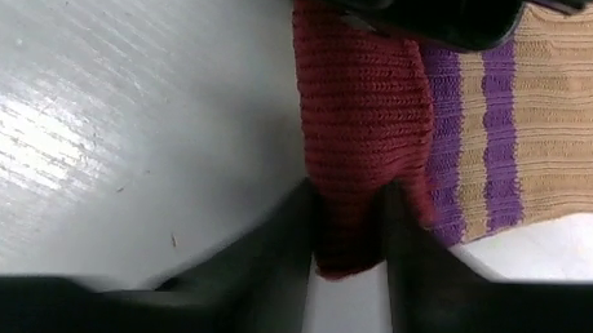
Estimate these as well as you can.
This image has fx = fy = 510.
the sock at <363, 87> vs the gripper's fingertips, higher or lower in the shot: higher
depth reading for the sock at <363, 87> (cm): 13.1
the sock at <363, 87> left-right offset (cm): right: 0.4
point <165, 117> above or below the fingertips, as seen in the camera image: above
